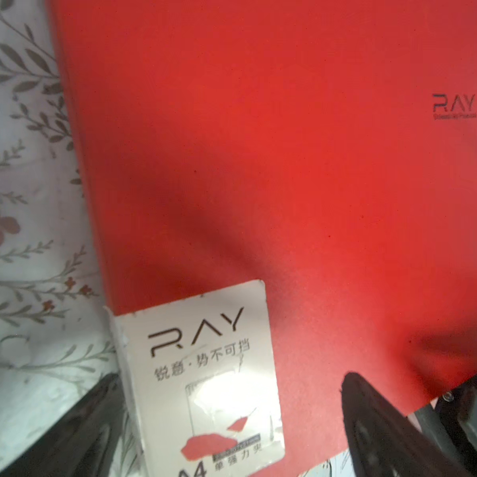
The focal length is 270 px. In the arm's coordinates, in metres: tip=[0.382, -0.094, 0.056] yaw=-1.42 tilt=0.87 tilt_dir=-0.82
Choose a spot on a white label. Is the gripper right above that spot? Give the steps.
White label: pixel (195, 350)
Where the gripper would land: (232, 390)
Offset right in the picture ≈ -0.012 m
Offset up in the picture ≈ 0.016 m
Picture right, in the arm's axes = (cos(yaw), sin(yaw)) = (cos(-1.42), sin(-1.42)) = (0.150, -0.989)
Picture up, in the arm's axes = (-sin(yaw), cos(yaw)) = (0.989, 0.150)
Move = offset right * picture right + offset up * picture up = -0.012 * (0.150, -0.989) + 0.016 * (0.989, 0.150) = (0.014, 0.014) m
Target = tip + move = (0.382, -0.094) + (0.014, 0.014) = (0.396, -0.080) m
Distance to move = sqrt(0.014^2 + 0.014^2) = 0.01980 m
Lined up (within 0.02 m)? 0.01980 < 0.02, so yes
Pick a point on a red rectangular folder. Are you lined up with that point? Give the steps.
Red rectangular folder: pixel (285, 131)
Where the gripper would land: (232, 390)
Offset right in the picture ≈ 0.029 m
Offset up in the picture ≈ 0.092 m
Picture right, in the arm's axes = (cos(yaw), sin(yaw)) = (cos(-1.42), sin(-1.42)) = (0.150, -0.989)
Picture up, in the arm's axes = (-sin(yaw), cos(yaw)) = (0.989, 0.150)
Move = offset right * picture right + offset up * picture up = 0.029 * (0.150, -0.989) + 0.092 * (0.989, 0.150) = (0.095, -0.015) m
Target = tip + move = (0.382, -0.094) + (0.095, -0.015) = (0.477, -0.109) m
Distance to move = sqrt(0.095^2 + (-0.015)^2) = 0.096 m
Lined up (within 0.02 m)? 0.096 >= 0.02, so no
